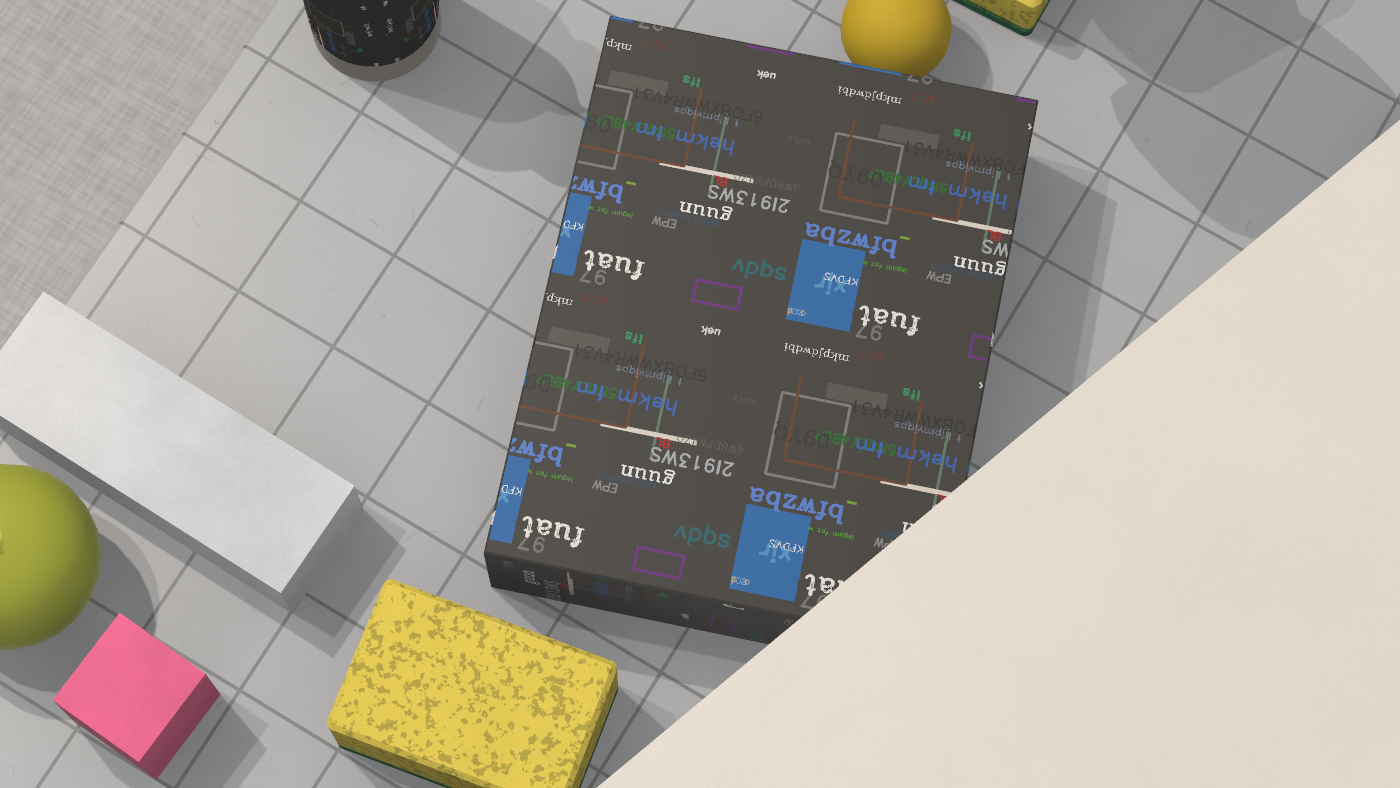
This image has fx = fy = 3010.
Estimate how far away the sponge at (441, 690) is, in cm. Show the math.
Physical size: about 9.2 cm
Opposite edges: (353, 658), (595, 748)
Size in pixels = sqrt((595 - 353)^2 + (748 - 658)^2) = 258 px
Distance = focal length * physical size / size in pixels = 3010 * 9.2 / 258 = 107.3 cm
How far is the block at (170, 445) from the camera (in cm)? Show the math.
Physical size: about 5.0 cm
Opposite edges: (130, 510), (204, 393)
Size in pixels = sqrt((204 - 130)^2 + (510 - 393)^2) = 138 px
Distance = focal length * physical size / size in pixels = 3010 * 5.0 / 138 = 109.1 cm
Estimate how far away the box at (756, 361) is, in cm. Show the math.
Physical size: about 21.7 cm
Opposite edges: (701, 630), (820, 57)
Size in pixels = sqrt((820 - 701)^2 + (630 - 57)^2) = 585 px
Distance = focal length * physical size / size in pixels = 3010 * 21.7 / 585 = 111.7 cm
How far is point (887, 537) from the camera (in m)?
1.071
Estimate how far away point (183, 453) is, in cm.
109.8
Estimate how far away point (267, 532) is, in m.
1.090
